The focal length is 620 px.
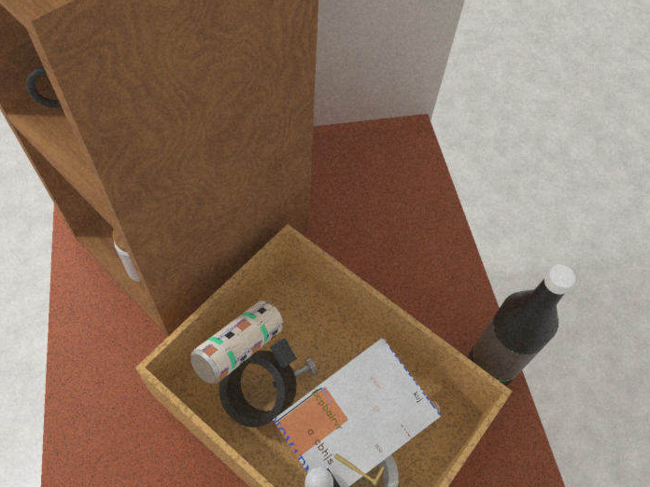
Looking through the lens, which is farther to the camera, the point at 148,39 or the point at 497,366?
the point at 497,366

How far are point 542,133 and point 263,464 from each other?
1.898 metres

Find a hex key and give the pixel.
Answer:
(360, 471)

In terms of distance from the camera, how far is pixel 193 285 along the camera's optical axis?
896 mm

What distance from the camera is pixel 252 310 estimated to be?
0.863 meters

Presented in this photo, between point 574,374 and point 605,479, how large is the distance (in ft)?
0.982

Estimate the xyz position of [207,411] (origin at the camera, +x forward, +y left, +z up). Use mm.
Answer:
(906, 171, -246)

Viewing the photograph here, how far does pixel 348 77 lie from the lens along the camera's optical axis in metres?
1.107

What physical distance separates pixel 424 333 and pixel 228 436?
317 millimetres

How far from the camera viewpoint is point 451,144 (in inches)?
90.99

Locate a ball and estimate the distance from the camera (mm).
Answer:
[318, 482], 768 mm

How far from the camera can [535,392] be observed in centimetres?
183.1

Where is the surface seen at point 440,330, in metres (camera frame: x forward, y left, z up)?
(0.992, -0.186, -0.140)

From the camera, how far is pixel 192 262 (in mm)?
849

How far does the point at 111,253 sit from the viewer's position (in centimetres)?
101.7

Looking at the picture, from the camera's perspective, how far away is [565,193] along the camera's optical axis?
2216 millimetres

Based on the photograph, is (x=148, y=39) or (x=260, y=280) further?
(x=260, y=280)

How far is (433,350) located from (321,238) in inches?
11.77

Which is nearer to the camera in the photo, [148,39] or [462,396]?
[148,39]

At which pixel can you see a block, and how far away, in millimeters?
(283, 353), 852 millimeters
